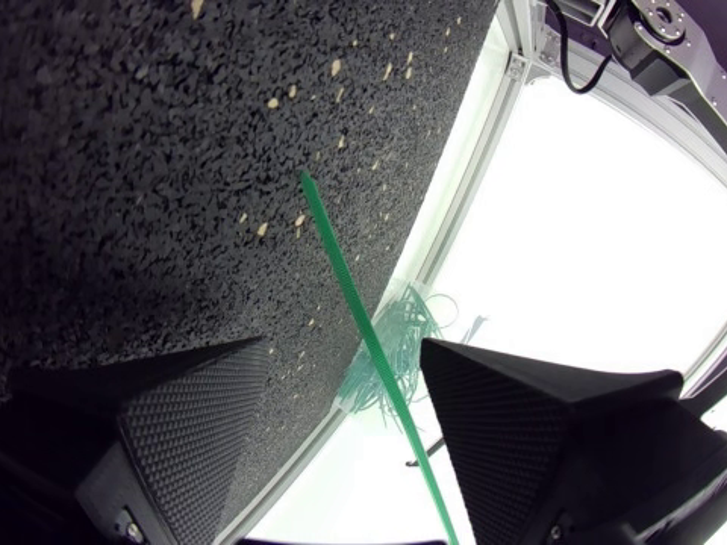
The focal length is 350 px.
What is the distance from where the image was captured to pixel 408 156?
19.8 cm

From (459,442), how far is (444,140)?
231 millimetres

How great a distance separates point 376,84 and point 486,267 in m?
0.654

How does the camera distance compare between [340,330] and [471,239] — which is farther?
[471,239]

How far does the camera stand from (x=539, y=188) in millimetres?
594

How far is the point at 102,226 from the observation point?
5.5 cm

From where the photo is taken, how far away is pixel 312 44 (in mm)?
79

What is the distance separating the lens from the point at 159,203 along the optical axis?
6.6cm

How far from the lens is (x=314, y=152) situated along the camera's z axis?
11.1 cm

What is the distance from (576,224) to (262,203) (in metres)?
0.663

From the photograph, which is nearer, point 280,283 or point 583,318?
point 280,283

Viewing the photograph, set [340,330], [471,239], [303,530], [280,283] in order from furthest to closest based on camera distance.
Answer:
1. [471,239]
2. [303,530]
3. [340,330]
4. [280,283]

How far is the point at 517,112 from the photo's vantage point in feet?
1.802

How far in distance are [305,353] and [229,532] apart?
16.28 inches

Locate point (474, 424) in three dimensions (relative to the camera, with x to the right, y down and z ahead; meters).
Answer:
(0.028, 0.038, 0.076)

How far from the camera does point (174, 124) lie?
0.192ft

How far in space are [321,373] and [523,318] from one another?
22.71 inches

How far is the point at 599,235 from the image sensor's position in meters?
0.564

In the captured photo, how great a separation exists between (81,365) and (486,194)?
691 millimetres

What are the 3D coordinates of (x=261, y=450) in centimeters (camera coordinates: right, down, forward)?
(-8.9, 15.9, 26.7)

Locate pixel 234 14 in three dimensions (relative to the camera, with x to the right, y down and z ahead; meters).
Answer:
(-0.027, -0.054, 0.053)

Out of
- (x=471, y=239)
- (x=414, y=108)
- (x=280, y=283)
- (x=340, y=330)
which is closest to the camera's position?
(x=280, y=283)

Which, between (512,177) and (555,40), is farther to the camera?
(512,177)
